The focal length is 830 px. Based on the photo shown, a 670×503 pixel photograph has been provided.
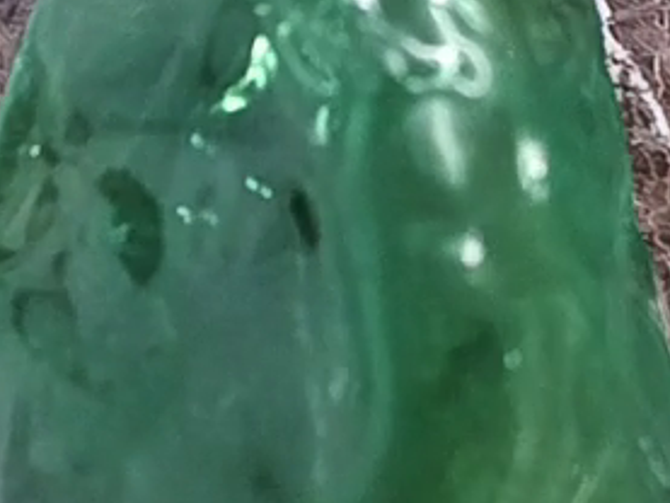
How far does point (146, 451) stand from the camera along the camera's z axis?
2.13 inches

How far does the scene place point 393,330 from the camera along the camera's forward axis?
0.177ft

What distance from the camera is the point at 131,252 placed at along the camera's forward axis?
5.6 centimetres

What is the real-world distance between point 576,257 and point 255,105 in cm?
2.6

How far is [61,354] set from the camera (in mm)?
56

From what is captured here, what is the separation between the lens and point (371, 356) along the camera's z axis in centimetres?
5.3

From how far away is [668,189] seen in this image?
314 millimetres

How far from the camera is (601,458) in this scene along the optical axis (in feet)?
0.188

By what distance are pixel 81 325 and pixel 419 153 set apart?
0.086ft

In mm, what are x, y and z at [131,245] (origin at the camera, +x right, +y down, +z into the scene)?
(-14, 0, 56)

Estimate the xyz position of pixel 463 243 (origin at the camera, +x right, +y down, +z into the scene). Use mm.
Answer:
(9, -1, 55)

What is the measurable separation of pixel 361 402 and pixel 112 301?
0.72 inches

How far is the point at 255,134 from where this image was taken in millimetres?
56

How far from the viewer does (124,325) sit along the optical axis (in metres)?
0.055

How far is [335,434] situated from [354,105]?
0.022 metres

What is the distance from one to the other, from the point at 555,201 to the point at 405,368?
17 mm

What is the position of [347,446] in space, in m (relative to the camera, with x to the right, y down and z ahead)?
(0.001, 0.013, 0.053)
